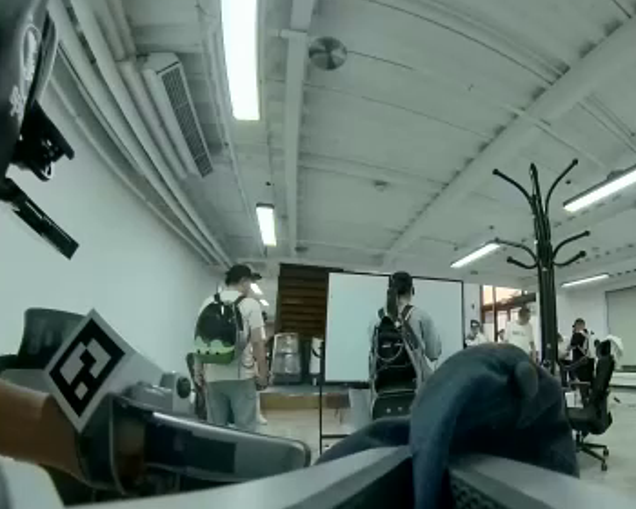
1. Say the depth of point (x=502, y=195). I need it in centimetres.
275.7cm, roughly.
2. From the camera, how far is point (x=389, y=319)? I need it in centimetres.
It's roughly 155.9cm from the lens.
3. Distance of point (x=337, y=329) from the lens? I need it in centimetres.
The depth is 214.4cm.
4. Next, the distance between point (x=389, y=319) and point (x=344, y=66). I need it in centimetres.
Around 174.1cm, point to point.
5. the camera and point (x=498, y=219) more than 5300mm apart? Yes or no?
No
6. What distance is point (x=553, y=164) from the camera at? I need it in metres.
2.059m or so.
